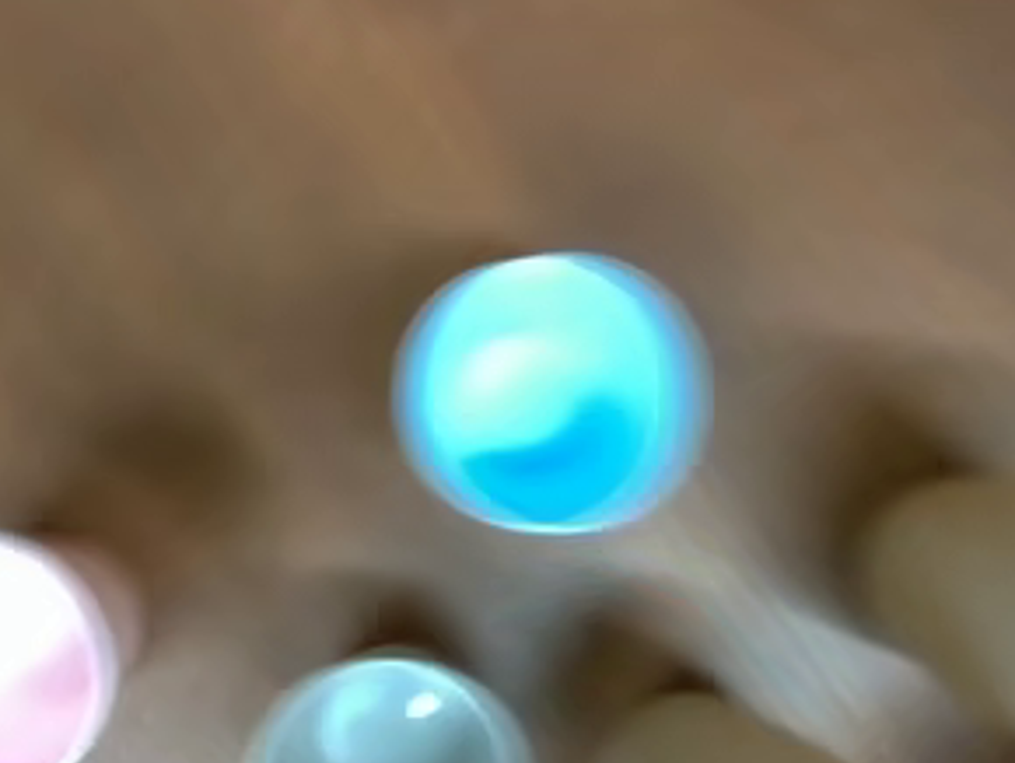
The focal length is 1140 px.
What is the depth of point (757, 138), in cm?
40.2
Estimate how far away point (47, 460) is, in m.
0.394
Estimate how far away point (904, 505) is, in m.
0.398
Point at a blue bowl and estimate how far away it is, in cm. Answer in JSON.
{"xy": [547, 358], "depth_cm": 39.2}
